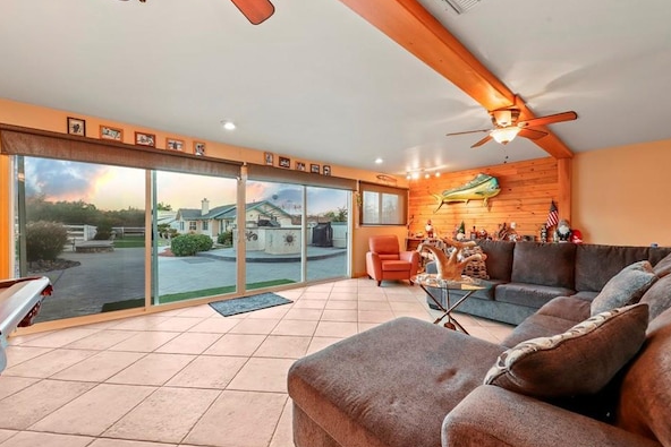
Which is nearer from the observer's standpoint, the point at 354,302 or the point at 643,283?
the point at 643,283

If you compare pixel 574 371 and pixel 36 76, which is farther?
pixel 36 76

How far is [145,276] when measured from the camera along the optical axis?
10.6 feet

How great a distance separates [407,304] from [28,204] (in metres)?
4.44

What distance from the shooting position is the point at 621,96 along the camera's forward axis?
2.63 m

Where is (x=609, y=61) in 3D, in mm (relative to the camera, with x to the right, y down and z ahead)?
(1940, -1149, 2057)

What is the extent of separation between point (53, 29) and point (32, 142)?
1.56 meters

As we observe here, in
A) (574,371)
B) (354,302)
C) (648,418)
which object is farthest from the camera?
(354,302)

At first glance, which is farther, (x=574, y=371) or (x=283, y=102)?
(x=283, y=102)

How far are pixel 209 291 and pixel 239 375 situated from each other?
8.72 feet

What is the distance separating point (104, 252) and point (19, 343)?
1102 mm

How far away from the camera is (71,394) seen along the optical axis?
167 centimetres

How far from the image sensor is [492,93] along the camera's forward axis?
233 cm

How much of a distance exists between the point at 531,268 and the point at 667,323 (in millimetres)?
2592

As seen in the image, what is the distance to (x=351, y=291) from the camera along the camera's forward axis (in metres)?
4.49

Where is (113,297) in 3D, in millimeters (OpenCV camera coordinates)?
(-2659, 886, 3147)

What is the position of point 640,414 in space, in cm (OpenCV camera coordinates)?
(74, 46, 68)

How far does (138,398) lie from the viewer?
1644mm

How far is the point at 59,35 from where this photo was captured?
1.65m

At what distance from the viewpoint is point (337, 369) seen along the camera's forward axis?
1184 mm

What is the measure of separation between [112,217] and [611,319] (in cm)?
421

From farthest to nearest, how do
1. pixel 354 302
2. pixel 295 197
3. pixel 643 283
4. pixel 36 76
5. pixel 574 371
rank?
pixel 295 197, pixel 354 302, pixel 36 76, pixel 643 283, pixel 574 371

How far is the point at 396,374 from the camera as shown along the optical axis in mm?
1161
